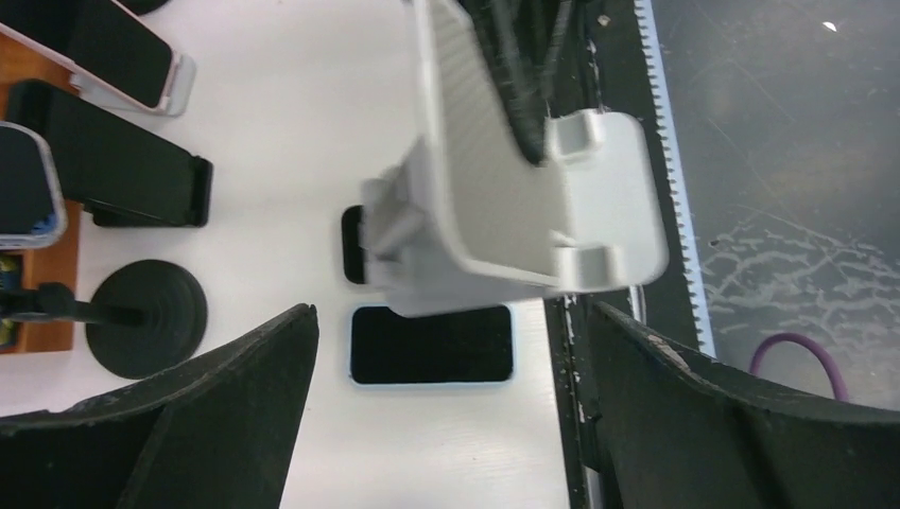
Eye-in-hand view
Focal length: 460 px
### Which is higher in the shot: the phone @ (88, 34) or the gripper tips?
the phone @ (88, 34)

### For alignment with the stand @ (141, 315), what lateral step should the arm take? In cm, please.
29 to the left

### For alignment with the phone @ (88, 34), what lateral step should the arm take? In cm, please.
30 to the left

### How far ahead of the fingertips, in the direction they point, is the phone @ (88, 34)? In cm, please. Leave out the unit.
30

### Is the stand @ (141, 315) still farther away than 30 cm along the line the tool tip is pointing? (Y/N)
N

